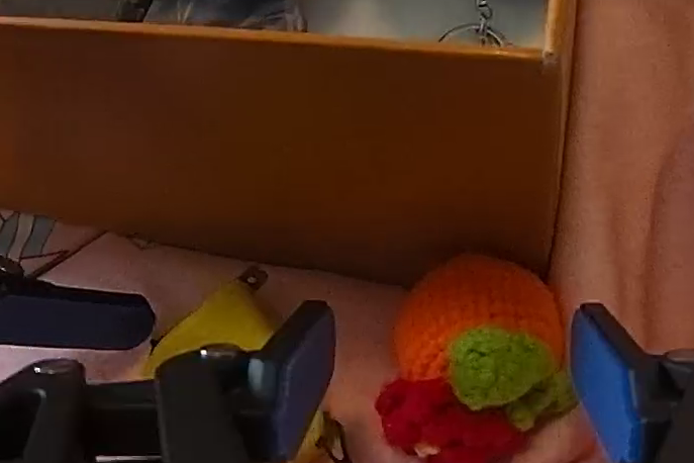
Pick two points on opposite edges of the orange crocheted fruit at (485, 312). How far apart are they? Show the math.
Real size ≈ 4.1 cm
Edges: (395, 322), (557, 305)
Apparent size = √((557 − 395)² + (322 − 305)²) = 163 px
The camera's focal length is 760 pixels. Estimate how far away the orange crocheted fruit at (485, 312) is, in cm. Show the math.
Depth = focal length × real size ÷ apparent size = 760 × 4.1 ÷ 163 = 19.1 cm
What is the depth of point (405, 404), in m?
0.175
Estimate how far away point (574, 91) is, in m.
0.201
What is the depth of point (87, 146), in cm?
18.3
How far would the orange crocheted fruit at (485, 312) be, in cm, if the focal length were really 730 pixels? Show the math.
Depth = focal length × real size ÷ apparent size = 730 × 4.1 ÷ 163 = 18.4 cm
